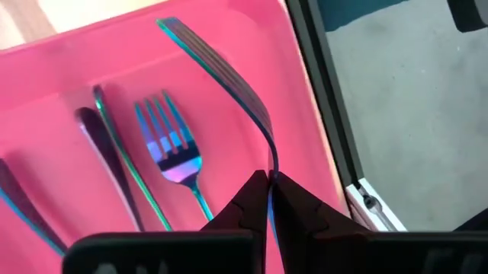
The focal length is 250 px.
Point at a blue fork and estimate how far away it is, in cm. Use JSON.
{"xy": [178, 160], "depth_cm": 14.4}
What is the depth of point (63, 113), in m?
0.132
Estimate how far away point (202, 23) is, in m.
0.143
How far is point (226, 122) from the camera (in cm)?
15.8
